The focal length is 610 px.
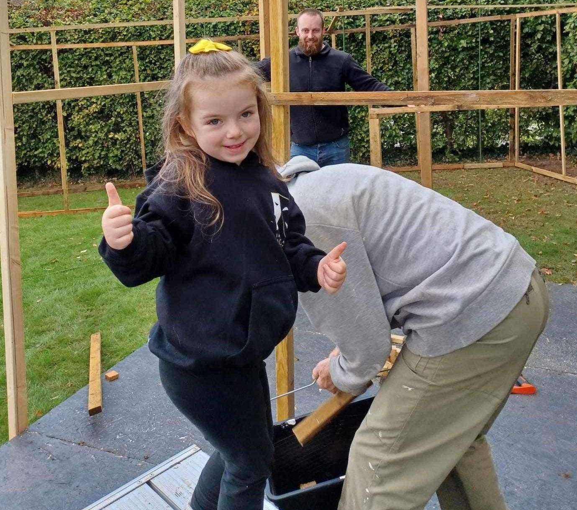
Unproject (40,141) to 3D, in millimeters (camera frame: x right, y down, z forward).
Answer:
(-3817, -1741, 9409)

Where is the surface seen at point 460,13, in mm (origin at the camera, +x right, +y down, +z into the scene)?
(2575, -3612, 9154)

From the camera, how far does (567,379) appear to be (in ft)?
10.4

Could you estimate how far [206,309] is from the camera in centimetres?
141

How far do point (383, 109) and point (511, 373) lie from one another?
9.98ft

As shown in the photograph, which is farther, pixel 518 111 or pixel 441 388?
pixel 518 111

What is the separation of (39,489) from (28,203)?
269 inches

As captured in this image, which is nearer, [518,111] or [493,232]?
[493,232]

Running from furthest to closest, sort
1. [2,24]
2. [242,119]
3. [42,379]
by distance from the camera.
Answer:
[42,379] → [2,24] → [242,119]

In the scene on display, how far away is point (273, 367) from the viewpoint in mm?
3507

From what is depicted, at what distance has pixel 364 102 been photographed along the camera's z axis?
2.07m

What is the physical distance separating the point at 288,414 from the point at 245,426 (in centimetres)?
100

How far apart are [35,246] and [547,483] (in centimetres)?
551

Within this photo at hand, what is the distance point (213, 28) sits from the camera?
30.4 feet

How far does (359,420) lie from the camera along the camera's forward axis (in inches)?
86.9

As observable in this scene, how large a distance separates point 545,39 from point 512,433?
785cm

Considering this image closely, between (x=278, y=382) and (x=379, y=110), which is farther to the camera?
(x=379, y=110)

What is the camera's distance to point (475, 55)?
9.21m

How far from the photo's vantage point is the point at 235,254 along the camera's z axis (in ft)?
4.64

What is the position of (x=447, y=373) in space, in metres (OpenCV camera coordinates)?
(0.39, 0.29, 1.50)

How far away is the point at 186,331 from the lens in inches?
55.8

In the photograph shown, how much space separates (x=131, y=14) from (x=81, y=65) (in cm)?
108

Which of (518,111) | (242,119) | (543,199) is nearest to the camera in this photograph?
(242,119)
